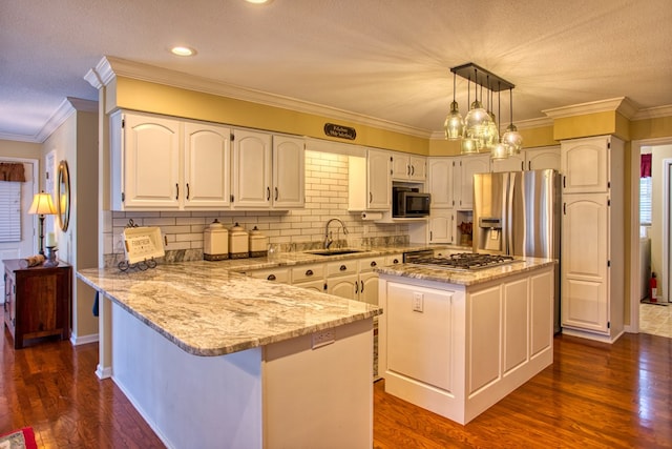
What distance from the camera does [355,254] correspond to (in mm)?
4273

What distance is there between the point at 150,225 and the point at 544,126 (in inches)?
173

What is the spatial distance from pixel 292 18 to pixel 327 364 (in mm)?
1839

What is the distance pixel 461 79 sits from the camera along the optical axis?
11.0 ft

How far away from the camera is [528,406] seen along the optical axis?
9.28 ft

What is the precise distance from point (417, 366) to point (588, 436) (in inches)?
41.7

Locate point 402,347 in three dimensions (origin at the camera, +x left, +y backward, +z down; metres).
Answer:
(-0.47, -2.91, 0.87)

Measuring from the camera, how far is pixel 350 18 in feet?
7.56

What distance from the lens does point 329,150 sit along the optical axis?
4.48 meters

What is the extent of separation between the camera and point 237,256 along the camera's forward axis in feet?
12.4

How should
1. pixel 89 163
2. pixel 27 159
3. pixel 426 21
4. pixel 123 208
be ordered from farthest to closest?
pixel 27 159 → pixel 89 163 → pixel 123 208 → pixel 426 21

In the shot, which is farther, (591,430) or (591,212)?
(591,212)

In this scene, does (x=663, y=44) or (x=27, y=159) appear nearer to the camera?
(x=663, y=44)

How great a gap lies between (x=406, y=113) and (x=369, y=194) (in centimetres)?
101

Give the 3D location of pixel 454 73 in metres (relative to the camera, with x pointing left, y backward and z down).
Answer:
(-0.91, -3.18, -1.17)

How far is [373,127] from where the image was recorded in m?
4.92

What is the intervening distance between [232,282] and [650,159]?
21.9ft

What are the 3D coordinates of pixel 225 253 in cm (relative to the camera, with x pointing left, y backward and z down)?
(100, -372, 27)

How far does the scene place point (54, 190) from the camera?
5098 millimetres

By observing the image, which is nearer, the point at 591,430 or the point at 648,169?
the point at 591,430

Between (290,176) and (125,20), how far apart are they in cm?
203

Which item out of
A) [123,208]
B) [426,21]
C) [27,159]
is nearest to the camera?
[426,21]

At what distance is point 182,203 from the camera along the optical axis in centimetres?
335
